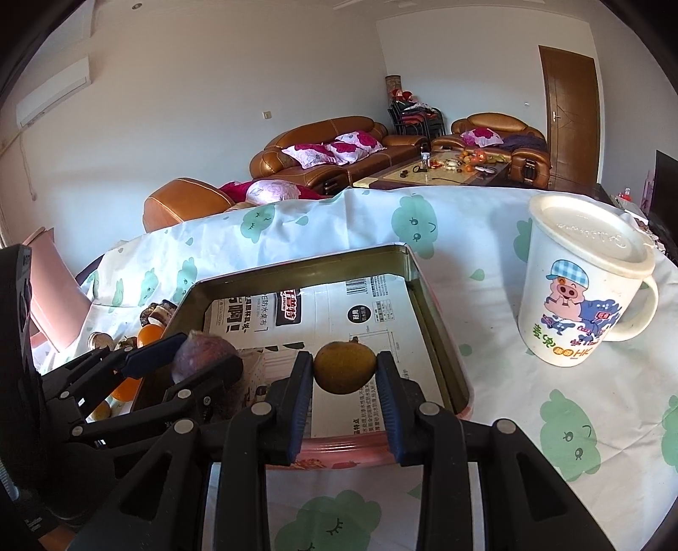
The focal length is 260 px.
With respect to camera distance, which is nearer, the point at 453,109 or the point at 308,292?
the point at 308,292

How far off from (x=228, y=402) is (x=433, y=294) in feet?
0.52

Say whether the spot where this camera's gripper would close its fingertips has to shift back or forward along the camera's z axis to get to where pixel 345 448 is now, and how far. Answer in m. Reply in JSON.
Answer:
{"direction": "back", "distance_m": 0.033}

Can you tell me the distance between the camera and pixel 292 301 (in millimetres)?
233

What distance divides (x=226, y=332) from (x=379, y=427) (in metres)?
0.16

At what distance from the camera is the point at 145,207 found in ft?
4.07

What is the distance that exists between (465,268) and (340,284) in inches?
4.59

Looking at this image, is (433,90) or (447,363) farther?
(433,90)

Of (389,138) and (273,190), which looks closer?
(273,190)

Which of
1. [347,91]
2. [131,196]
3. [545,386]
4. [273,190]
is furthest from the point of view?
[347,91]

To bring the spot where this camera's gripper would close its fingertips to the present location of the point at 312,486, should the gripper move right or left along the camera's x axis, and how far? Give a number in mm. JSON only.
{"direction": "left", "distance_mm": 18}

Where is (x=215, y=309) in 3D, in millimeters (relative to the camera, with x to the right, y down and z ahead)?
(-126, 17, 237)

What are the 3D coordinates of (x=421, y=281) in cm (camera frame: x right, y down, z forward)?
(5.3, -0.7, 17.0)

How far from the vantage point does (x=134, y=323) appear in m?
0.27

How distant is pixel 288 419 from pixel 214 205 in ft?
4.15

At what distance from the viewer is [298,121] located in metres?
2.57

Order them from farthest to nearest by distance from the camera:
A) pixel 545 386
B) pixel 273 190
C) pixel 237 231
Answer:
pixel 273 190, pixel 237 231, pixel 545 386

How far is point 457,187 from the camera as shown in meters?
0.24

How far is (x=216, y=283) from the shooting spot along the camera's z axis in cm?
22.4

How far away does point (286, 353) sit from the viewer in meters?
0.20

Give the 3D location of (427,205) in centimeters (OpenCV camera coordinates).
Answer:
(8.4, -8.5, 23.5)

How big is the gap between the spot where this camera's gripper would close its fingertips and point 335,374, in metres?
0.02

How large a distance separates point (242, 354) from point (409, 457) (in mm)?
173

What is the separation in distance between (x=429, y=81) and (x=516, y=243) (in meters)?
4.44

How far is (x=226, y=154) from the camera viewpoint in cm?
215.5

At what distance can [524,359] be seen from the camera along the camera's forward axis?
149mm

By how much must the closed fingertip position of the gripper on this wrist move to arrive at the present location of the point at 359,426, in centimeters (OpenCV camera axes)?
(0.9, 4.3, 1.0)
